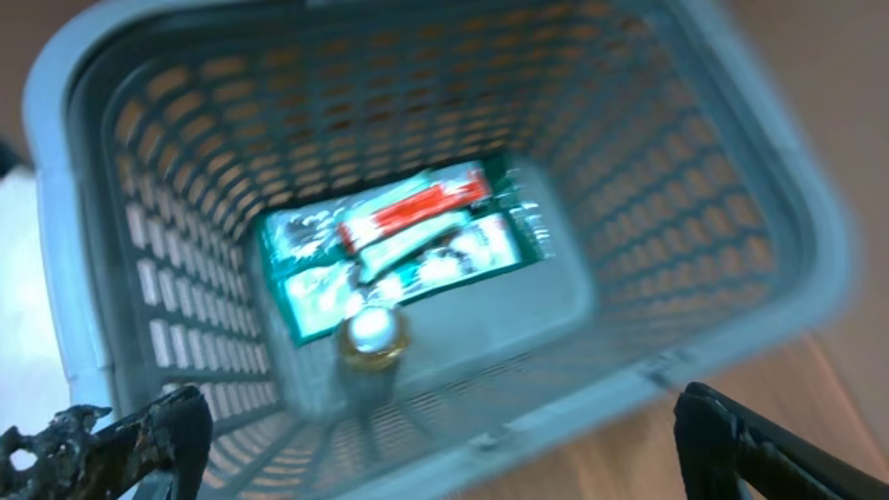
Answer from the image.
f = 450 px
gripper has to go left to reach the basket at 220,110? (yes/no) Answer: yes
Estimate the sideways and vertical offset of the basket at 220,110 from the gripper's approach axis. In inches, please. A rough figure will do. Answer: Move the gripper 6 in left and 1 in up.
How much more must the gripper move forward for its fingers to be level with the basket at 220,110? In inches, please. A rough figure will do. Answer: Close to 10 in.
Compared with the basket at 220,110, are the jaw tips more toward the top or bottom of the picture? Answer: The jaw tips are closer to the bottom edge than the basket at 220,110.
